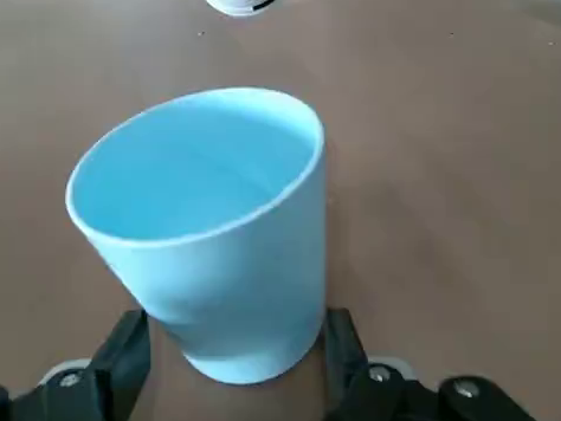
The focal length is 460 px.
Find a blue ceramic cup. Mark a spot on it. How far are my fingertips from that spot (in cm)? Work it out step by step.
Where the fingertips would meet: pixel (240, 323), depth ≈ 15.6 cm
Blue ceramic cup: pixel (197, 199), depth ≈ 17.1 cm
Forward = object depth − fingertip depth = 17.1 − 15.6 = 1.5 cm
Right of the fingertips ≈ -1.7 cm
Down from the fingertips ≈ -4.1 cm
Straight-line distance = √(forward² + right² + down²) = √(1.5² + (-1.7)² + (-4.1)²) = 4.7 cm
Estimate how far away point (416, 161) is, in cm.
24.3
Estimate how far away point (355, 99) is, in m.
0.309
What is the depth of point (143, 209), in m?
0.157
